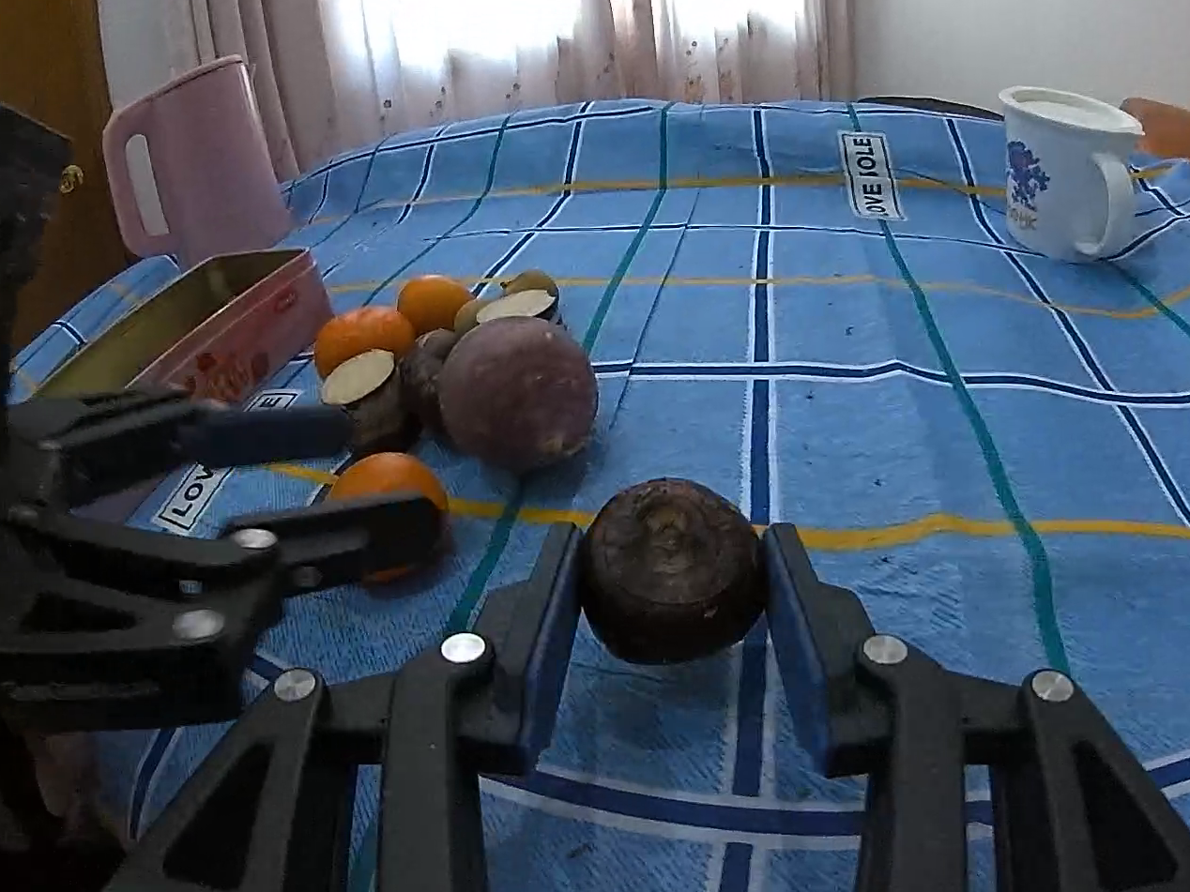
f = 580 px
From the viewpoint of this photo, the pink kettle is 41.1 centimeters away.
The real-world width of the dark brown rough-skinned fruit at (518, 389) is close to 4.8 centimeters.
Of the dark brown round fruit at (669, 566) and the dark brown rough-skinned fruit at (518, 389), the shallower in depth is the dark brown round fruit.
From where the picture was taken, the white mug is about 26.5 centimeters away.
